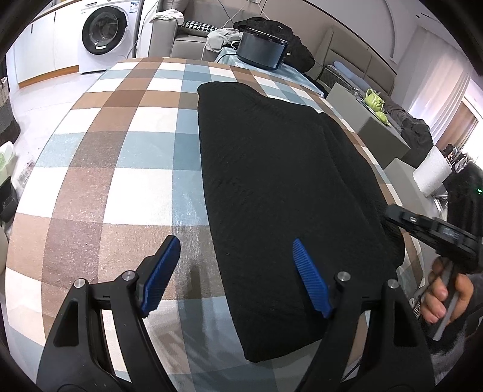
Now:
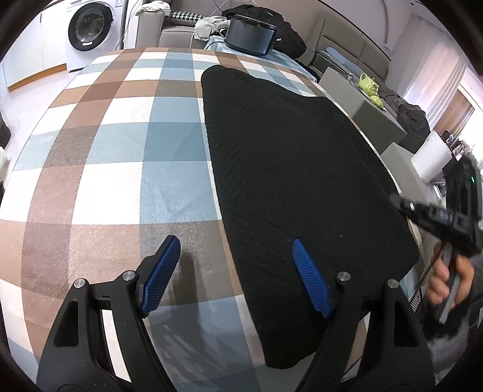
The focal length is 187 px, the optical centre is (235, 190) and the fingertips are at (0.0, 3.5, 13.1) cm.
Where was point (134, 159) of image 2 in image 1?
[163, 167]
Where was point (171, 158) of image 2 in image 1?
[197, 168]
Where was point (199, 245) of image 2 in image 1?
[212, 247]
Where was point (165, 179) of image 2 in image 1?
[194, 187]
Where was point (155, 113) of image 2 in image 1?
[180, 124]
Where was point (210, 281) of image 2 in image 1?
[215, 282]
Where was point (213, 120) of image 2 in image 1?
[225, 135]
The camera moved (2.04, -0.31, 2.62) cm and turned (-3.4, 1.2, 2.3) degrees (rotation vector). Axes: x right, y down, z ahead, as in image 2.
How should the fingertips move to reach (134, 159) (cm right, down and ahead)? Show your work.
Same point in image 1: (163, 167)
Lens distortion: too large to triangulate
Estimated depth ≈ 18.6 cm
Right of the camera ≈ -11.3 cm
Down from the camera ≈ -3.4 cm
From the fingertips = (right, down, depth) − fingertips = (-11.3, -3.4, 18.6) − (0.0, 3.5, 13.1) = (-11.3, -6.9, 5.5) cm
Between the fingers? no
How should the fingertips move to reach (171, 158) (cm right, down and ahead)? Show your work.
Same point in image 1: (197, 168)
Lens distortion: too large to triangulate
Estimated depth ≈ 20.2 cm
Right of the camera ≈ -7.3 cm
Down from the camera ≈ -3.7 cm
From the fingertips = (right, down, depth) − fingertips = (-7.3, -3.7, 20.2) − (0.0, 3.5, 13.1) = (-7.3, -7.2, 7.1) cm
Between the fingers? no
